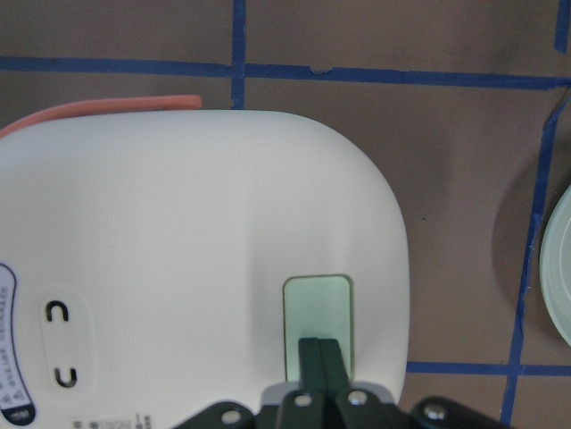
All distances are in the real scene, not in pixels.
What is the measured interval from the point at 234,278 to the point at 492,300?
0.920 feet

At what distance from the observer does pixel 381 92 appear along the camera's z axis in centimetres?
31.7

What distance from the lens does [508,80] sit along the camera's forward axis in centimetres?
31.7

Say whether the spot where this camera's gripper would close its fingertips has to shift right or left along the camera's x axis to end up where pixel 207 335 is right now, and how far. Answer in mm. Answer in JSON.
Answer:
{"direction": "left", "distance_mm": 41}

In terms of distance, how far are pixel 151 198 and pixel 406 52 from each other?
246mm

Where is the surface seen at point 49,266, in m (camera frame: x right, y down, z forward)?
(-0.085, 0.019, 0.144)

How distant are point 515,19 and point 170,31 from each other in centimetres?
25.9

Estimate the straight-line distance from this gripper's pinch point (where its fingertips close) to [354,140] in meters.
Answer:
0.204

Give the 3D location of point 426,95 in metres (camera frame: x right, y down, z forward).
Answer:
(0.104, -0.090, 0.318)

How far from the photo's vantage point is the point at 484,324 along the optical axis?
35.0 cm

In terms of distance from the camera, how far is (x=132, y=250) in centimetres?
14.5

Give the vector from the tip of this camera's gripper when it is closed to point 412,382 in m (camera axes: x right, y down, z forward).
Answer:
(0.095, 0.088, 0.198)

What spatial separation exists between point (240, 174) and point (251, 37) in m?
0.202

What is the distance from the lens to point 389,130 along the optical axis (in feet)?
1.057

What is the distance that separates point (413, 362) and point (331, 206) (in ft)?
0.862

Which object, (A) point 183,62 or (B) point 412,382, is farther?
(B) point 412,382

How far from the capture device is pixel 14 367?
148 mm

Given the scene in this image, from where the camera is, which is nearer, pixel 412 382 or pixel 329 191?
pixel 329 191

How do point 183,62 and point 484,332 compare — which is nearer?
point 183,62

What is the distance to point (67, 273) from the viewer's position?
0.145 metres

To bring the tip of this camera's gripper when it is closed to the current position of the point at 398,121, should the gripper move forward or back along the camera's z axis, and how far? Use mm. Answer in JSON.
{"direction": "forward", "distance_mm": 161}

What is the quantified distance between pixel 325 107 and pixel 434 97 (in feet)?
0.279

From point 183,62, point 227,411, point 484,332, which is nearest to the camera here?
point 227,411

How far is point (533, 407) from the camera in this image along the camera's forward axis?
1.193 ft

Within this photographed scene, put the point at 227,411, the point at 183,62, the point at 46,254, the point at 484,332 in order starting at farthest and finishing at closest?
the point at 484,332, the point at 183,62, the point at 46,254, the point at 227,411

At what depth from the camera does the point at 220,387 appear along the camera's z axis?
5.99 inches

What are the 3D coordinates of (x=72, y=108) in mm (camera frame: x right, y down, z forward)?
(-96, -45, 181)
